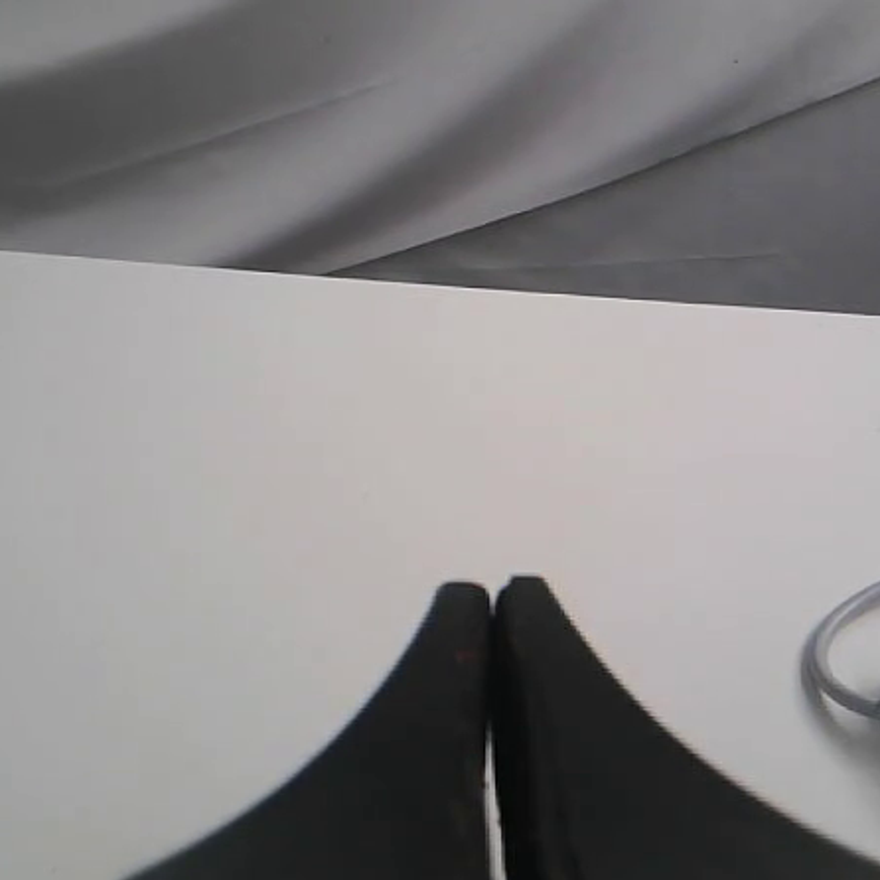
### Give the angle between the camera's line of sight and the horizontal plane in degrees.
32 deg

